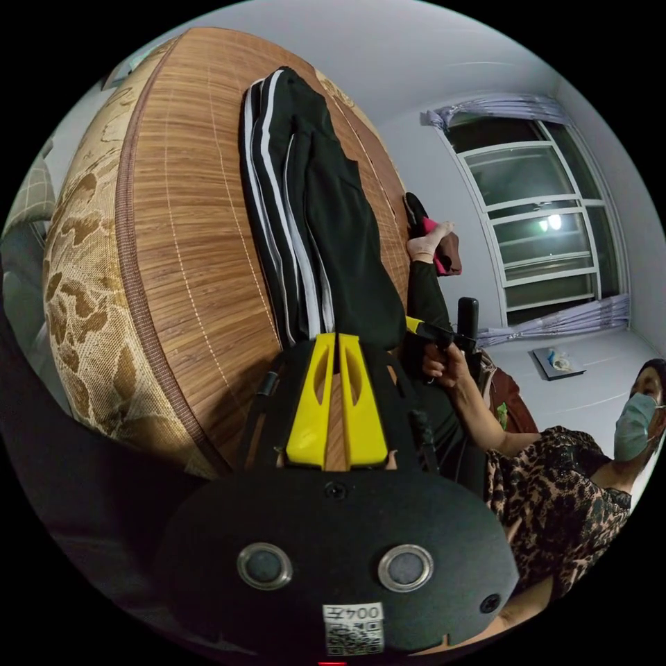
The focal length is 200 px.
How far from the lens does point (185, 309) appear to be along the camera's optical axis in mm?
128

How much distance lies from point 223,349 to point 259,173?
0.695 feet

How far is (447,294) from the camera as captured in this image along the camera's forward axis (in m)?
1.961

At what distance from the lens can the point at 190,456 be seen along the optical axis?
11.2 cm

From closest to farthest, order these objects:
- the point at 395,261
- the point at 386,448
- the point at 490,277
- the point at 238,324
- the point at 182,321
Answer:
the point at 386,448, the point at 182,321, the point at 238,324, the point at 395,261, the point at 490,277

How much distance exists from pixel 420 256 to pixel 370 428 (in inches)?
32.93

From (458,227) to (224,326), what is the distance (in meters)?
2.346

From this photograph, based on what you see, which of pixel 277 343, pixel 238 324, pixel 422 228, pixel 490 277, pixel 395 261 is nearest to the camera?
pixel 238 324

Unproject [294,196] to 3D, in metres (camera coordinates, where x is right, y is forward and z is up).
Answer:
(-0.052, 0.208, 0.183)

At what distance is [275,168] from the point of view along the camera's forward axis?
0.613 ft

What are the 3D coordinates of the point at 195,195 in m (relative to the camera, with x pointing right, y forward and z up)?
(-0.136, 0.129, 0.141)

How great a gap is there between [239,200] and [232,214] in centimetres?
2.5

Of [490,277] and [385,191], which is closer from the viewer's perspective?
[385,191]

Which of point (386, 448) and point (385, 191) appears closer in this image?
point (386, 448)

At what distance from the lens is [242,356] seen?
167 millimetres

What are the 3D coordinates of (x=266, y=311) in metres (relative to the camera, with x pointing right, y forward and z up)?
(-0.072, 0.196, 0.030)

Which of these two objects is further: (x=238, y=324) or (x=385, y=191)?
(x=385, y=191)

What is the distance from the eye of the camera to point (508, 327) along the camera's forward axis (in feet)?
5.813

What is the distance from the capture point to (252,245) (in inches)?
7.32

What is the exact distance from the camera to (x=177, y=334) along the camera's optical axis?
0.121 meters

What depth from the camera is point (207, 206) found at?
0.142 metres

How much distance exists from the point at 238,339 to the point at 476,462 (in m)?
0.441

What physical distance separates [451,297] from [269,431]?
2.373 metres
